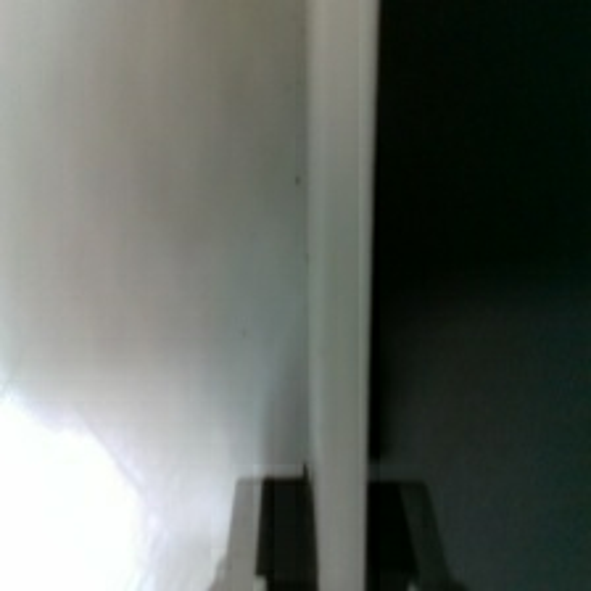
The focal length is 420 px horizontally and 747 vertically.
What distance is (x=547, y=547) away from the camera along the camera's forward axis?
10.2 cm

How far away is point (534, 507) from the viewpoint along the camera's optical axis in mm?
100

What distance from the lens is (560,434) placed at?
0.317 feet

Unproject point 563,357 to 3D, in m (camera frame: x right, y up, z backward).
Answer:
(0.058, -0.008, -0.093)

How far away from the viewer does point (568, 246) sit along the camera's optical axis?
0.288 ft

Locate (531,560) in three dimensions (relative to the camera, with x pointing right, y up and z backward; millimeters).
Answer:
(57, -37, -103)

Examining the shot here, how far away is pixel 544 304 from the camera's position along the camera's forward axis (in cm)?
8.9

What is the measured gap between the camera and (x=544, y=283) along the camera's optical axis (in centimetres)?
8.8

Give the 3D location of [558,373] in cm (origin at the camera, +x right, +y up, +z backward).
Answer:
(5.8, -1.0, -9.3)

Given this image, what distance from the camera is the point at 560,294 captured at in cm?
9.0

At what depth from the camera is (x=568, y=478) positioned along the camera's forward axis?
0.099 meters

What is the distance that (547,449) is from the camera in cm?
9.7
